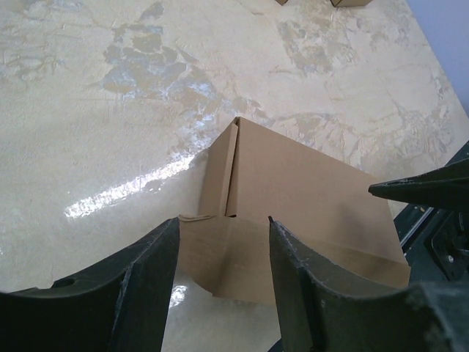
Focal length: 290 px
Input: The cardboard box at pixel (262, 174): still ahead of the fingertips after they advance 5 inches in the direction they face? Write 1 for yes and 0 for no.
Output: 0
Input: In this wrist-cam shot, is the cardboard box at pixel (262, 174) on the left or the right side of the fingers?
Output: right
